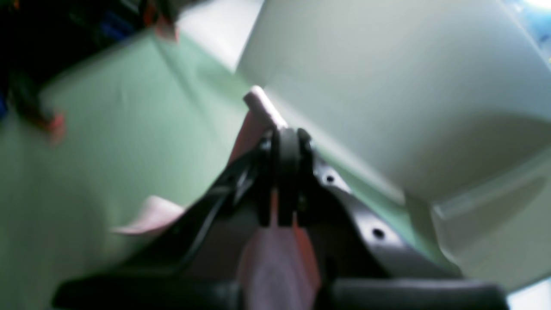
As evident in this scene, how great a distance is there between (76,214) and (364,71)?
0.614m

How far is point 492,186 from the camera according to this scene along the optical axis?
672 mm

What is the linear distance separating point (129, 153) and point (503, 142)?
0.851m

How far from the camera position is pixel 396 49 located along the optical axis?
1.680ft

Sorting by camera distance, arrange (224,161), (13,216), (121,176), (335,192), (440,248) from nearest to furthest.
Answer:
(335,192) < (13,216) < (121,176) < (224,161) < (440,248)

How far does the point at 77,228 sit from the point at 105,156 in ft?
0.405

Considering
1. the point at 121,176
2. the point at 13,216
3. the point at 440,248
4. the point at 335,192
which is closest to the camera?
the point at 335,192

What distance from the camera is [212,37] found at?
0.748 meters

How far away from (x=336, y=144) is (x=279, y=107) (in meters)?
0.208

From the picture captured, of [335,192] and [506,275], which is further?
[506,275]

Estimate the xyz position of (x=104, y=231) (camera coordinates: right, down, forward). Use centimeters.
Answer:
(-24.9, 10.5, 33.0)

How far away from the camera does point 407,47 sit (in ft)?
1.649

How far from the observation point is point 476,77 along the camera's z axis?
0.505m

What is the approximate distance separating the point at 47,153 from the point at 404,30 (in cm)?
67.9

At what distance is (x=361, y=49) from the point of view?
20.89 inches

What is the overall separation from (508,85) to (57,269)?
85.4 centimetres

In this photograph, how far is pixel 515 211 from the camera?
0.608 m

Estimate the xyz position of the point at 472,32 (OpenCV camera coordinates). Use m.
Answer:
(0.379, -0.247, 0.455)

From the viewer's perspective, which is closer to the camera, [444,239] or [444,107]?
[444,107]

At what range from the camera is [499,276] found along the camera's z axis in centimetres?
56.9

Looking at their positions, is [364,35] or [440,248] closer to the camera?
[364,35]

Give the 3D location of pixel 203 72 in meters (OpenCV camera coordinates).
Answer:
(-0.209, -0.231, 0.636)

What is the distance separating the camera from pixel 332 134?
700 millimetres
